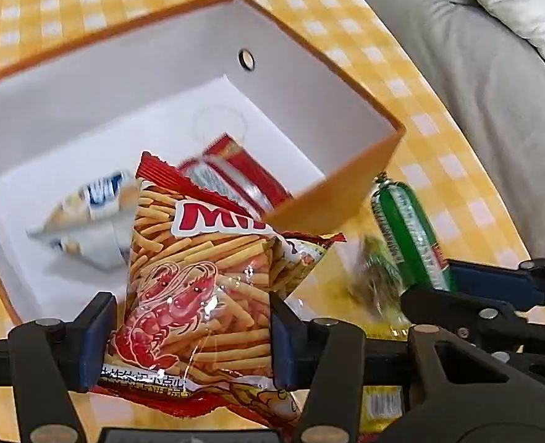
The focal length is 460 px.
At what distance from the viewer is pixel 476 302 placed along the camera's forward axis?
0.570 ft

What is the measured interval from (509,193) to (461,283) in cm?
50.4

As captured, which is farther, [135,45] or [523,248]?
[523,248]

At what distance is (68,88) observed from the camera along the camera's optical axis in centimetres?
35.0

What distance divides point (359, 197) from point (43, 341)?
0.327m

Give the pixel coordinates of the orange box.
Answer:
[344,201]

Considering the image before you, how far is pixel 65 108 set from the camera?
365 mm

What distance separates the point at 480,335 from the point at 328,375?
4.12 inches

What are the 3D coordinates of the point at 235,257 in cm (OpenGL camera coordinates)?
(-1.1, -1.0, -13.4)

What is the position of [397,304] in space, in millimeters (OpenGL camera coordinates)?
(100, -65, -352)

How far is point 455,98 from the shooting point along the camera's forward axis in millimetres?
704

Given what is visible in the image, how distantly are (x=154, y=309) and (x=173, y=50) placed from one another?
13.36 inches

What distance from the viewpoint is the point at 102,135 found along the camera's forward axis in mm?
413

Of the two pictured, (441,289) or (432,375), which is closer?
(432,375)

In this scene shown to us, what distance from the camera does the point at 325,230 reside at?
389 millimetres

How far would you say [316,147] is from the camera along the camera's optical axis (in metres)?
0.429

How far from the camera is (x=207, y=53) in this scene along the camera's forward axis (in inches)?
17.31

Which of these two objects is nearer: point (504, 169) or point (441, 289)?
point (441, 289)

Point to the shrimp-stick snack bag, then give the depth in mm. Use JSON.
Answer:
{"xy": [208, 294], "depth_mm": 127}
